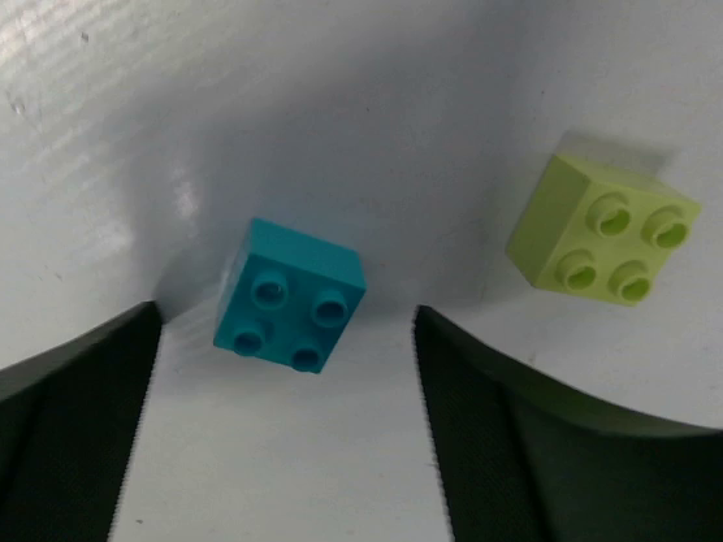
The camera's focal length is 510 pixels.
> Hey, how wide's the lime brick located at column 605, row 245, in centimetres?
3.7 cm
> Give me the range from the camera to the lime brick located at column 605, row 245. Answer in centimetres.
The depth is 12.5 cm.
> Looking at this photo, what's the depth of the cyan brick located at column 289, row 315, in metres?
It's about 0.132 m away.
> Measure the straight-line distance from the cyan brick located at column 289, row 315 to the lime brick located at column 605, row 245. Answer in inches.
They're about 3.2 in apart.
